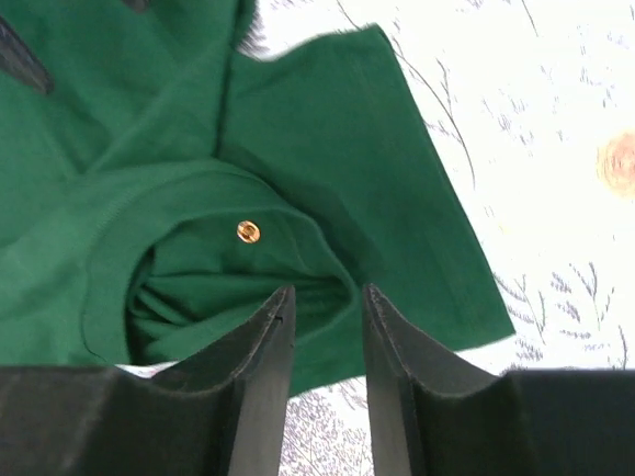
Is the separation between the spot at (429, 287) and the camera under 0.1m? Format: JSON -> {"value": false}
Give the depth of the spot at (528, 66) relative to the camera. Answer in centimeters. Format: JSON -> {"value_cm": 21.6}
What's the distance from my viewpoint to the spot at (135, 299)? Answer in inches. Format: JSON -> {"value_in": 9.6}
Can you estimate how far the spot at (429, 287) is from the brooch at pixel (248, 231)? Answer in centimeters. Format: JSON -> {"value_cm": 11.0}
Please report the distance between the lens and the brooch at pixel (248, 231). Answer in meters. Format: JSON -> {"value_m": 0.254}
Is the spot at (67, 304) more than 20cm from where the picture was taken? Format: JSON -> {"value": true}
